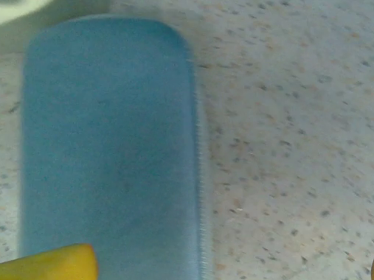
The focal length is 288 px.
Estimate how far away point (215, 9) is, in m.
0.15
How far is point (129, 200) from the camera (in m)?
0.12
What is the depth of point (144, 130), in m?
0.12
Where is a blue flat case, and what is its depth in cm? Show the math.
Location: (104, 172)
Opposite edges: (20, 175), (202, 175)
Size in the image = 202 - 20 = 182 px
Real size: about 7.5 cm
Depth = focal length * real size / size in the image = 288 * 7.5 / 182 = 11.9 cm
